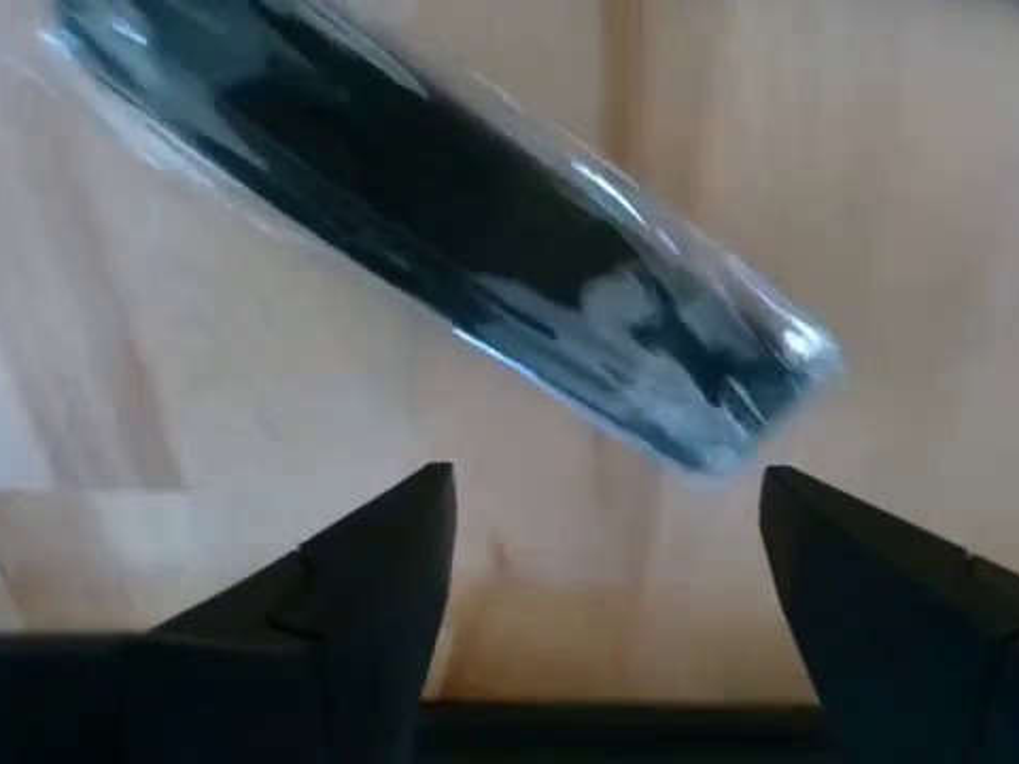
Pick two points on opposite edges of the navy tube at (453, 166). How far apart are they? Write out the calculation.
Actual span ~ 3.4 cm
Edge pixels: (384, 279), (499, 94)
Span in pixels = sqrt((499 - 384)**2 + (279 - 94)**2) = 218 px
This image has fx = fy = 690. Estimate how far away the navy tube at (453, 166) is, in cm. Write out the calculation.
Depth = focal length * actual span / span in pixels = 690 * 3.4 / 218 = 10.8 cm
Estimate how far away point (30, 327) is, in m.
0.120
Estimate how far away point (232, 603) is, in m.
0.063
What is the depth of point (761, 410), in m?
0.125
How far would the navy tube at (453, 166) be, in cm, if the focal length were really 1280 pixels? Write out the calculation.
Depth = focal length * actual span / span in pixels = 1280 * 3.4 / 218 = 20.0 cm
